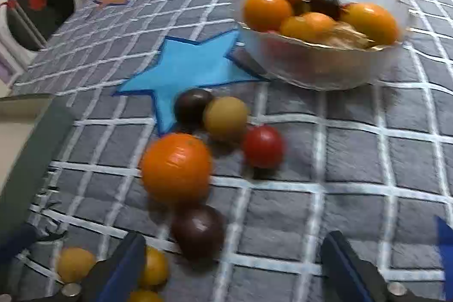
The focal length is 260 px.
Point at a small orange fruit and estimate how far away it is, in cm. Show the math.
Location: (176, 162)
Endpoints: (140, 168), (211, 168)
Span in pixels = 211 - 140 = 71 px
True span ≈ 3.7 cm
Distance = focal length · true span / span in pixels = 260 · 3.7 / 71 = 13.5 cm
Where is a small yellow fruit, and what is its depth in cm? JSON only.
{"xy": [74, 263], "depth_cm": 12.2}
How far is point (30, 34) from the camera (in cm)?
82.7
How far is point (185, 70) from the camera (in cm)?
20.4
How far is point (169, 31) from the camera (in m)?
0.245
